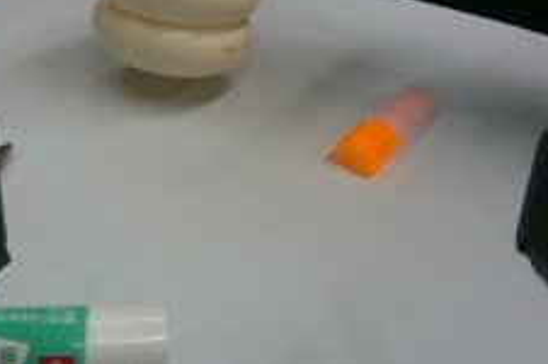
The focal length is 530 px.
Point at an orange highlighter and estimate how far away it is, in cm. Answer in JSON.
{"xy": [367, 149], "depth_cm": 29.3}
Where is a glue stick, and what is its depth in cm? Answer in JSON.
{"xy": [27, 350], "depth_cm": 15.7}
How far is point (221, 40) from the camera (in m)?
0.307
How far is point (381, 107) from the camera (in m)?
0.342
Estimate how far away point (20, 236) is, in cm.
22.6
